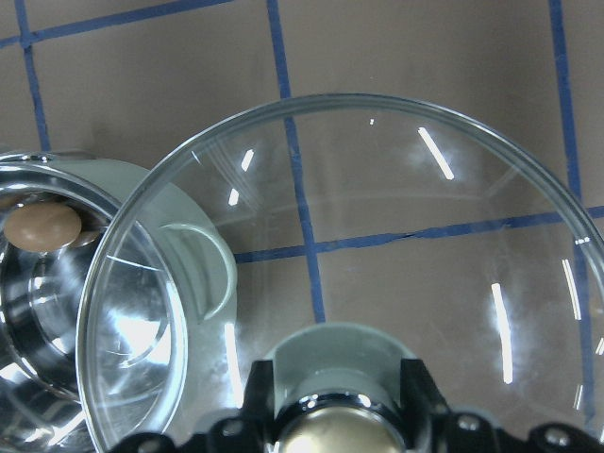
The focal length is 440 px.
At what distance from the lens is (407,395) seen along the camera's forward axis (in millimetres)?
142

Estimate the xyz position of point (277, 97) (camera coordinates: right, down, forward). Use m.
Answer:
(-0.027, -0.114, 0.396)

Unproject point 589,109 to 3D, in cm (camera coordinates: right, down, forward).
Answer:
(23.9, -9.6, 36.8)

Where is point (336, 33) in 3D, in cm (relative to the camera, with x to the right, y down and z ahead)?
(2.5, -16.8, 38.4)

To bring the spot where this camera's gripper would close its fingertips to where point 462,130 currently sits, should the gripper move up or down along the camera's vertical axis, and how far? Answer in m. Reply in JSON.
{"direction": "up", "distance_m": 0.103}

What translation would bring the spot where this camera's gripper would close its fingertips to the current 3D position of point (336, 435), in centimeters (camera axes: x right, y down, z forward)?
(-0.2, 0.4, -2.8)

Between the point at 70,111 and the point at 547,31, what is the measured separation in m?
0.438

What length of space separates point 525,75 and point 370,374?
12.82 inches

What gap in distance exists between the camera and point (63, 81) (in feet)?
1.368

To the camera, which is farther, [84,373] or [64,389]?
[64,389]

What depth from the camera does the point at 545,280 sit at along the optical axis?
1.271ft

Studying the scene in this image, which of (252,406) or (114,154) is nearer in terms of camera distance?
(252,406)

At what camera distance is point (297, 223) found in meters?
0.406

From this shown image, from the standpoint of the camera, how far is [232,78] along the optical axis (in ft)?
1.308

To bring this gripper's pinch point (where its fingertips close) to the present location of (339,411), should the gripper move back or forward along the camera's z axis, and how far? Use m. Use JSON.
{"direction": "back", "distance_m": 0.026}

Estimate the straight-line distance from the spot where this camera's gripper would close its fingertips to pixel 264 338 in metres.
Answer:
0.273

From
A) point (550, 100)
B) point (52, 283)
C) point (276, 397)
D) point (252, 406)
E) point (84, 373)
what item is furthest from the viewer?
point (52, 283)

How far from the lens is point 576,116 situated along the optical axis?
0.370 m

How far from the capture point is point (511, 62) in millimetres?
371

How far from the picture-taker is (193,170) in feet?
0.704

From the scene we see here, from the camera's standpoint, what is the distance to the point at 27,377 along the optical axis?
1.280ft

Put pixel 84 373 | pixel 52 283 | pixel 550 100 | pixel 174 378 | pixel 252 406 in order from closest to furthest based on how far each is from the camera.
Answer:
pixel 252 406 → pixel 84 373 → pixel 174 378 → pixel 550 100 → pixel 52 283

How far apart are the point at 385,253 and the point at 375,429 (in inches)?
10.87

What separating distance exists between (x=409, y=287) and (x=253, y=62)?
0.249 m

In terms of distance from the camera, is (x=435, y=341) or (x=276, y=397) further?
(x=435, y=341)

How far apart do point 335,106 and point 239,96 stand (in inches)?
8.64

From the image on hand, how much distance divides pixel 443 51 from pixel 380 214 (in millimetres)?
151
